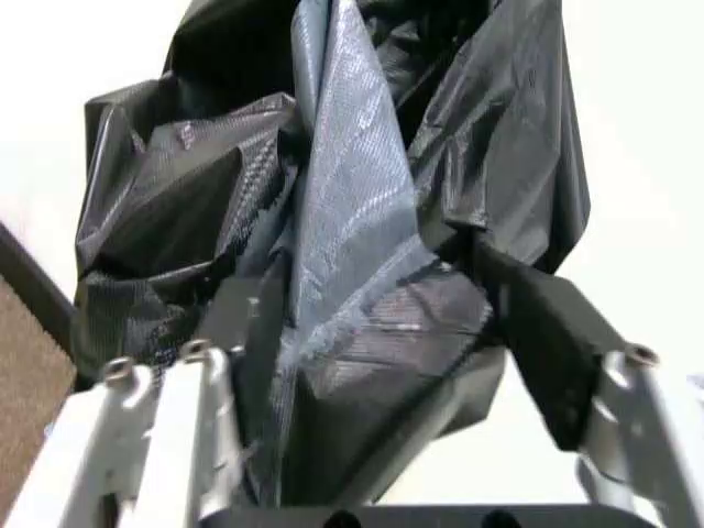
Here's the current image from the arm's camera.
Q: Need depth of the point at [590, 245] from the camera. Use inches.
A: 10.7 inches.
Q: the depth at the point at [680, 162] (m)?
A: 0.246 meters.
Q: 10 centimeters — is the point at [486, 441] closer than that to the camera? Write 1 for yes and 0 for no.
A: 0
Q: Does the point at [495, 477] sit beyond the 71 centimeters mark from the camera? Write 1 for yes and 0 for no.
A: 0
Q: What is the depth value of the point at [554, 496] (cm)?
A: 31.6 centimeters.
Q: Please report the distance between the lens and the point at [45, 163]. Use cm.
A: 42.3 centimeters.
